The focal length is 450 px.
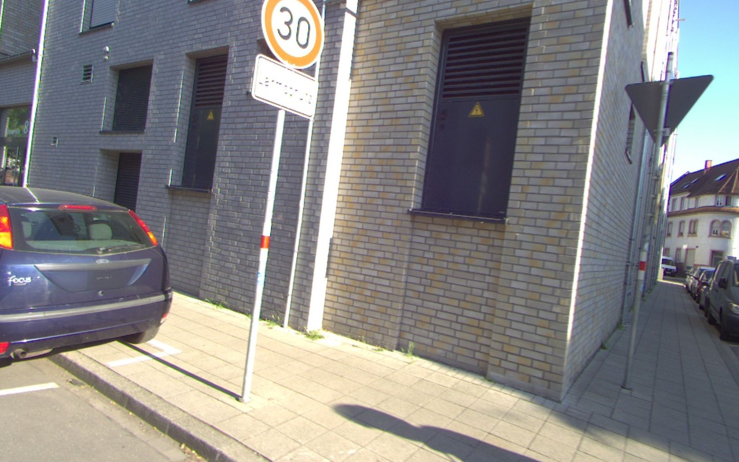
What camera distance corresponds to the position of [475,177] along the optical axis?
17.1 ft

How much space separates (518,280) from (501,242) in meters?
0.45

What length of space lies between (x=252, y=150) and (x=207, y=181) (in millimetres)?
1341

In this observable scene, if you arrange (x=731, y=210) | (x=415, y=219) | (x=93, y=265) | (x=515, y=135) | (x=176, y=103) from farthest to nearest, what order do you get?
(x=731, y=210), (x=176, y=103), (x=415, y=219), (x=515, y=135), (x=93, y=265)

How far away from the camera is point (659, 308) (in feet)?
47.2

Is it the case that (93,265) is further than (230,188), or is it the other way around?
(230,188)

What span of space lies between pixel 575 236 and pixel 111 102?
9.04 meters

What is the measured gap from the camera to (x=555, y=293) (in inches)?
175

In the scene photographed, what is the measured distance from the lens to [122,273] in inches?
155

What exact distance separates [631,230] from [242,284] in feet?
26.7

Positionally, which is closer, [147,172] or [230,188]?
[230,188]

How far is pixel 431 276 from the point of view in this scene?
17.3 feet

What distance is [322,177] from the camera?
5759 millimetres

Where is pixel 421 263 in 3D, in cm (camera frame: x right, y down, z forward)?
(63, 38, 536)

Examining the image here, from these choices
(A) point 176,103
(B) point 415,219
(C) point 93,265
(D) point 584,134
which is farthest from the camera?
(A) point 176,103

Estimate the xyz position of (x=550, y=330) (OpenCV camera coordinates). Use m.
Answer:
(1.78, 0.94, 4.41)

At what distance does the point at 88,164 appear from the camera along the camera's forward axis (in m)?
9.12

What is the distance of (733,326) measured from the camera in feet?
32.4

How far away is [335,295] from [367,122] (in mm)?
2239

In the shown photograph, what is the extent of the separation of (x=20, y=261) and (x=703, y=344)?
35.3 ft

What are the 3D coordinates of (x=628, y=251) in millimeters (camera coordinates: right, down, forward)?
(5530, 429, 9552)

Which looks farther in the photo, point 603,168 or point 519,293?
point 603,168

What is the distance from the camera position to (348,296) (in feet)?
18.9
